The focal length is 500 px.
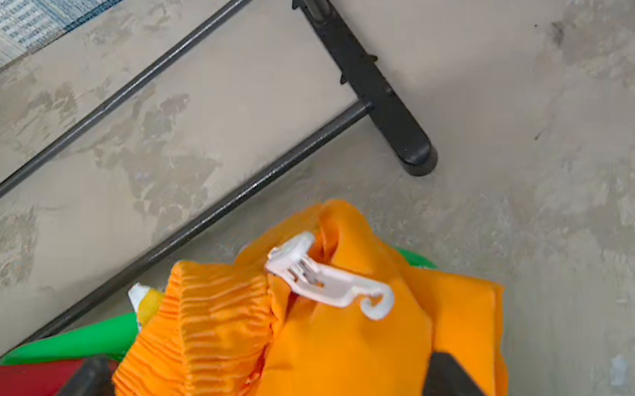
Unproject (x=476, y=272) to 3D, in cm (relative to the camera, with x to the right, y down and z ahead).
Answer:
(10.6, 4.3, 37.3)

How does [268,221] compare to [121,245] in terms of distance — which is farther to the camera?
[121,245]

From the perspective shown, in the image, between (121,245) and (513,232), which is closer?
(513,232)

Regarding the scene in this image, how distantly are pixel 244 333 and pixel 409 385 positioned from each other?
0.066 meters

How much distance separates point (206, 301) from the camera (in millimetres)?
210

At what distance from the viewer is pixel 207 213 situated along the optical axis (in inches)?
17.91

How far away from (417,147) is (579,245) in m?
0.116

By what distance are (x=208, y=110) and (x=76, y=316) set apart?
22.0 cm

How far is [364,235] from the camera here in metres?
0.224

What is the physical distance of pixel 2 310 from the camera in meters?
0.528

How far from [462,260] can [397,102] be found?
0.121 meters

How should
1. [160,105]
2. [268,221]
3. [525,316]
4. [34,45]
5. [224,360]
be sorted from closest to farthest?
[224,360]
[525,316]
[268,221]
[160,105]
[34,45]

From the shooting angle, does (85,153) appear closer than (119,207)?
No

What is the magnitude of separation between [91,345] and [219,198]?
0.152 meters

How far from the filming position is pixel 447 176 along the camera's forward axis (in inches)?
15.57

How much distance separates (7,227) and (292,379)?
49.8cm

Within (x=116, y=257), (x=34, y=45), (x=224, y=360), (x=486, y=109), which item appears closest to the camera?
(x=224, y=360)

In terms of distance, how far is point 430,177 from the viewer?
0.400m

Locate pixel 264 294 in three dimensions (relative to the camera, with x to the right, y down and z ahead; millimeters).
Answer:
(-23, 35, 216)

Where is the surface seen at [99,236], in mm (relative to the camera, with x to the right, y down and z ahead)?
(-223, 34, 506)

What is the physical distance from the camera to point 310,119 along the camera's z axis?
0.452 meters

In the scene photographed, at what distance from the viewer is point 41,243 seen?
1.751 ft

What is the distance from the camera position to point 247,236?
1.461 ft
